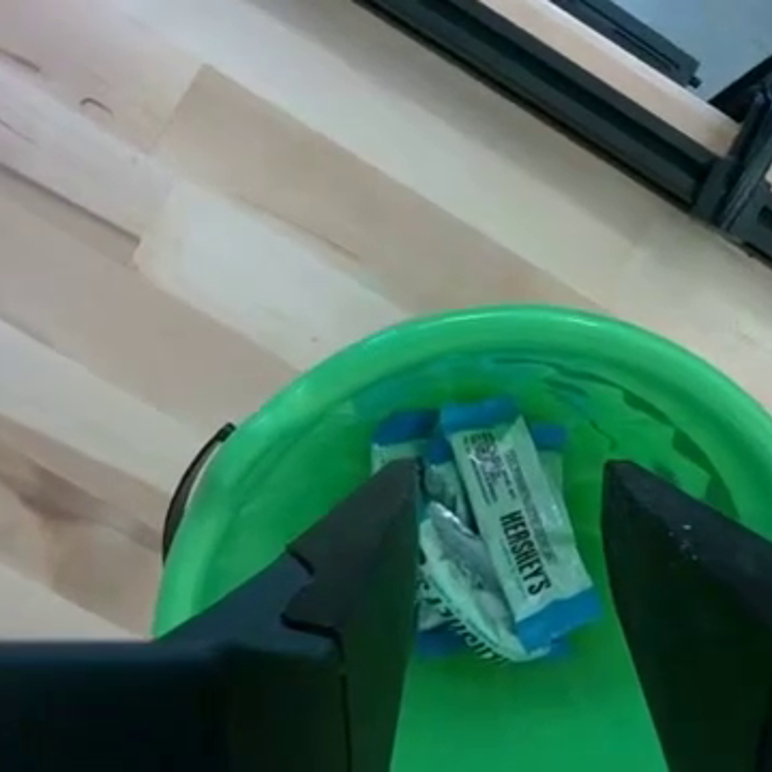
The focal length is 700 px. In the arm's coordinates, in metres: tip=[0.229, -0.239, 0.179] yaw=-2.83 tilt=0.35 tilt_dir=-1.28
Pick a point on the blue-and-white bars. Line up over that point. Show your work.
Blue-and-white bars: at (507, 562)
Going straight down, the gripper lands at: (487, 427)
Gap right in the image: about 0.006 m
Gap up in the image: about -0.049 m
Image right, in the arm's axes = (cos(yaw), sin(yaw)) = (cos(-2.83), sin(-2.83)) = (-0.952, -0.307)
Image up, in the arm's axes = (-sin(yaw), cos(yaw)) = (0.307, -0.952)
Move = gap right * image right + gap up * image up = 0.006 * (-0.952, -0.307) + (-0.049) * (0.307, -0.952) = (-0.021, 0.045) m
New position = tip + move = (0.229, -0.239) + (-0.021, 0.045) = (0.208, -0.194) m
Length of the move = sqrt((-0.021)^2 + 0.045^2) = 0.050 m
Already lined up (within 0.02 m)? 0.050 >= 0.02, so no
